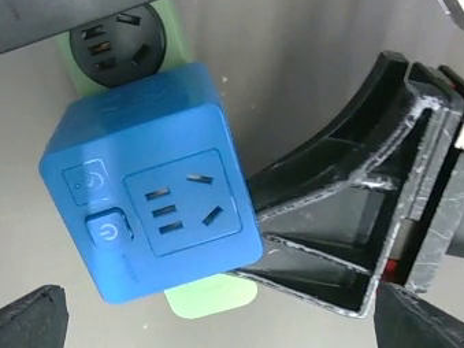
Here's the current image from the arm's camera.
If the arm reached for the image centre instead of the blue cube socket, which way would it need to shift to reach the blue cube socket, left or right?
Left.
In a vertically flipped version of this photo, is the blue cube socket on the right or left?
Left.
